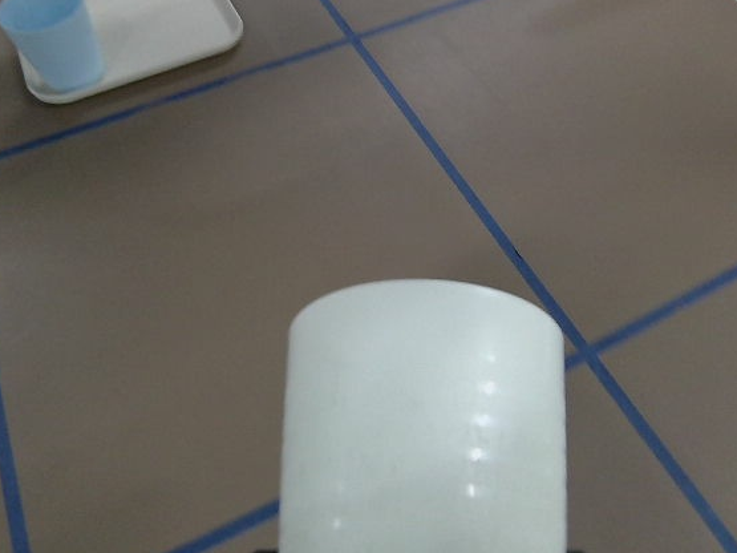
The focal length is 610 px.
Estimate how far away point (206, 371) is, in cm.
44.8
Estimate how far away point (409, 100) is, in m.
0.595
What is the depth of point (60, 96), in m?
0.599
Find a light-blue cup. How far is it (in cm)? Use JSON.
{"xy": [45, 19], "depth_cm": 58.8}
